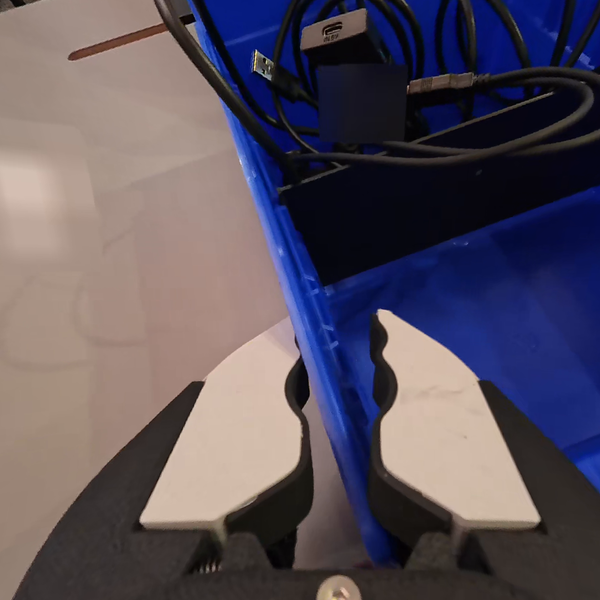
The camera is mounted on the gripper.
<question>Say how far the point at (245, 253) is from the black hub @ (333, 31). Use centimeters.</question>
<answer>~13.1 cm</answer>
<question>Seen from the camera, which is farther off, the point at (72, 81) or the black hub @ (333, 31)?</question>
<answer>The point at (72, 81) sits farther back.</answer>
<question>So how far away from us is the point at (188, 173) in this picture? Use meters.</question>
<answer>Maybe 0.320 m.</answer>
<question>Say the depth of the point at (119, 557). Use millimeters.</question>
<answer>56 mm or so.</answer>
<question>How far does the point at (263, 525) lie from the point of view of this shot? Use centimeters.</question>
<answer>The depth is 6.5 cm.</answer>
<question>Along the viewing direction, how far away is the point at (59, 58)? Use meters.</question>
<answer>Estimated at 0.468 m.</answer>
